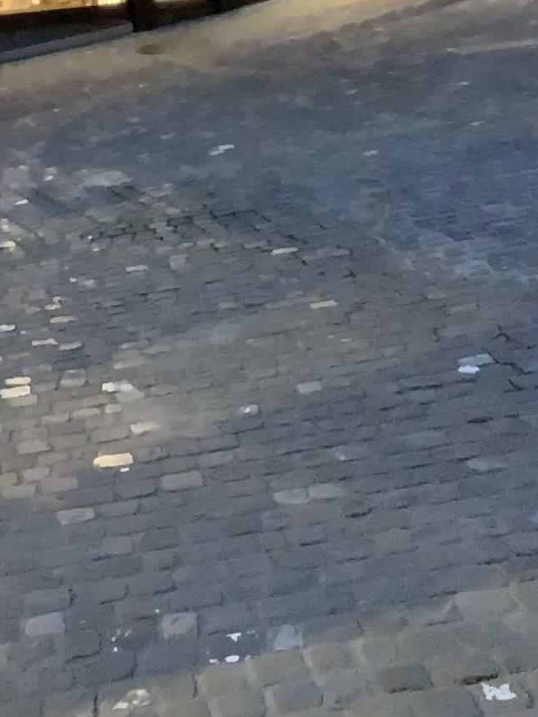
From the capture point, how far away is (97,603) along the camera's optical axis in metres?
2.72

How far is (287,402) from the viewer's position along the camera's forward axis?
3712mm

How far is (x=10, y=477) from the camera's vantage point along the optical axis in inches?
134

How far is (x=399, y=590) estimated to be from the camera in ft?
8.68

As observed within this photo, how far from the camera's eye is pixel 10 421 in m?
3.79

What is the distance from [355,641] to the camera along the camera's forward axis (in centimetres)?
247

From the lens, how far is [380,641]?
97.1 inches

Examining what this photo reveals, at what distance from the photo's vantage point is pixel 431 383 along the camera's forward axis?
374 cm

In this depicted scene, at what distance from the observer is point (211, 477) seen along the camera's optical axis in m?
3.27

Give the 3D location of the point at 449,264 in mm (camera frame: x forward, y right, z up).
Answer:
(4873, 648, 338)
